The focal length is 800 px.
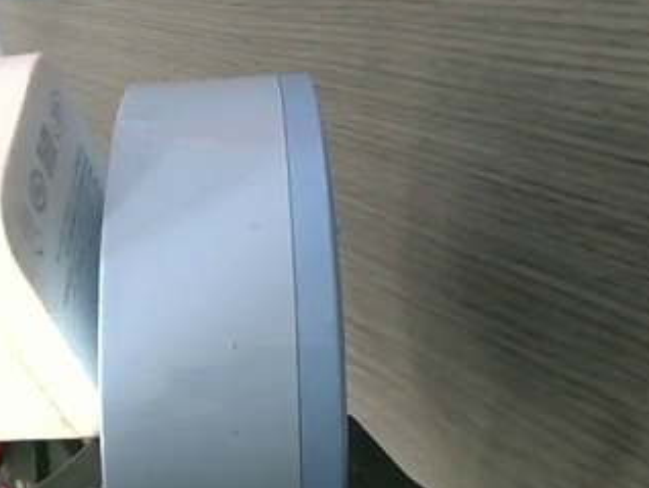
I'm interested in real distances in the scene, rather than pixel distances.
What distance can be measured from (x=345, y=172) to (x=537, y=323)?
0.217 ft

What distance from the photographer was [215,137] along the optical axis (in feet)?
0.341

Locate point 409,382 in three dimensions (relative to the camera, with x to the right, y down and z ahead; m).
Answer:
(0.020, 0.033, 0.192)

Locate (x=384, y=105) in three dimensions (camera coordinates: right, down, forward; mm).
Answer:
(13, -31, 190)

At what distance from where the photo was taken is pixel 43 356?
0.097 metres

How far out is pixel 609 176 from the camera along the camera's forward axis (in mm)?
145

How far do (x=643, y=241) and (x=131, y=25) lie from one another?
0.706 ft

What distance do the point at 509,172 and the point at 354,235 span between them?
0.051 metres

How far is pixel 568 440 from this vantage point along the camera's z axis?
15.5 centimetres

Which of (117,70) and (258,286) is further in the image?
(117,70)

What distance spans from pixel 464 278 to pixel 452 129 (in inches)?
1.24

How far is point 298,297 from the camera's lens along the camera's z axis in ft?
0.303

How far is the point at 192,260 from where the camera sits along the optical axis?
0.304 feet

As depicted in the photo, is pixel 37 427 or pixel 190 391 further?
pixel 37 427

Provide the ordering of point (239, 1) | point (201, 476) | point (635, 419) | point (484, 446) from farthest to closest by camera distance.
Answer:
point (239, 1) > point (484, 446) > point (635, 419) > point (201, 476)

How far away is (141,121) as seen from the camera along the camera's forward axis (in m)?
0.106

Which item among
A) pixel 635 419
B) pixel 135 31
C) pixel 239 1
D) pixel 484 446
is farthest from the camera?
pixel 135 31

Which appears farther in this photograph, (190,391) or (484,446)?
(484,446)

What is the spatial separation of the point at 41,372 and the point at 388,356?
0.110m

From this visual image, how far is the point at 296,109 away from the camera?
0.110 m

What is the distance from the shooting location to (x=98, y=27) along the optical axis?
32.2 cm

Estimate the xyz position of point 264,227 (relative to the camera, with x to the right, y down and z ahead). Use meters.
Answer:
(-0.007, -0.002, 0.095)
